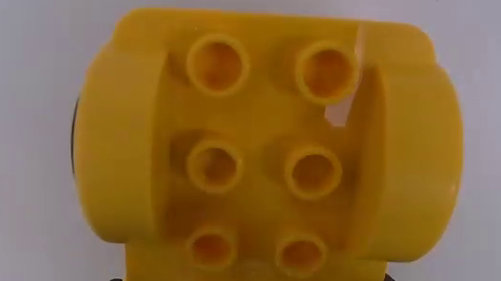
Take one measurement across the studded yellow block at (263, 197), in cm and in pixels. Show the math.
True size ≈ 6.0 cm
Opposite edges: (80, 197), (456, 197)
Size in pixels = 456 - 80 = 376 px
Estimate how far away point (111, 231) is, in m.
0.063
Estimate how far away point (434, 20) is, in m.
0.095
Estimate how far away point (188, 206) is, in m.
0.068
